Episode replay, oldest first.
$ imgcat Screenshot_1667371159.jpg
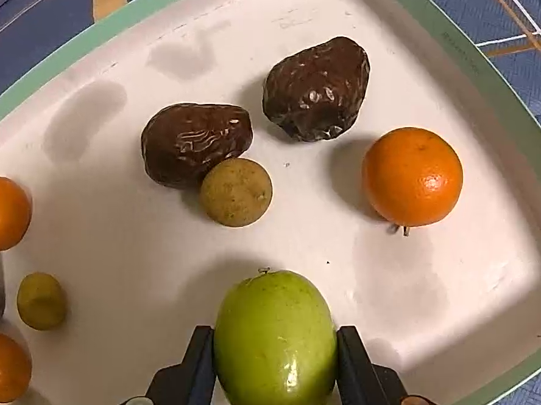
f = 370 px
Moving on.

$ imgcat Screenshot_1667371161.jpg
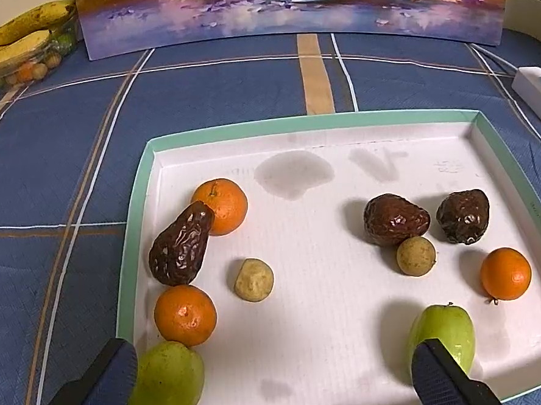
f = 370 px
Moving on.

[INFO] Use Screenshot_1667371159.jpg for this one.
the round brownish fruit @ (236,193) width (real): 0.025 m.
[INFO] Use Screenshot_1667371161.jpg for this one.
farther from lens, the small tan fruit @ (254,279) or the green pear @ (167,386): The small tan fruit.
